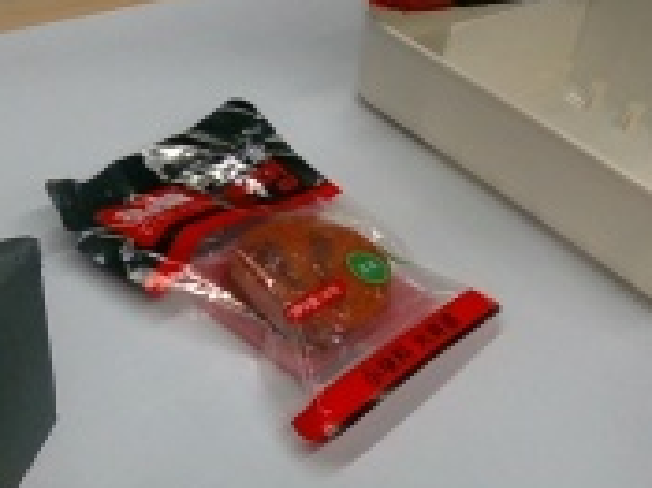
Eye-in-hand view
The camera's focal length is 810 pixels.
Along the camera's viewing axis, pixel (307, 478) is 25.4 cm out.
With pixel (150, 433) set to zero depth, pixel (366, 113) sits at 18.1 cm.
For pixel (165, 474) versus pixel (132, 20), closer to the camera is pixel (165, 474).
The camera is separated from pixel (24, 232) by 31.7 cm.
